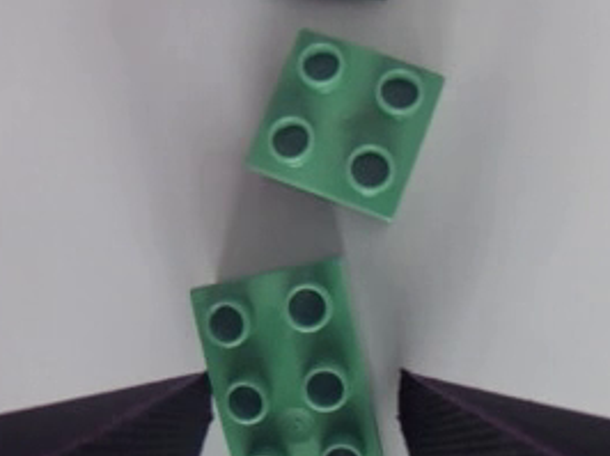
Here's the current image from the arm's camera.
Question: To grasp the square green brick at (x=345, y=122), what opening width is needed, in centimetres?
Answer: about 3.0 centimetres

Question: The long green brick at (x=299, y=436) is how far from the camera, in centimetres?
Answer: about 9.9 centimetres

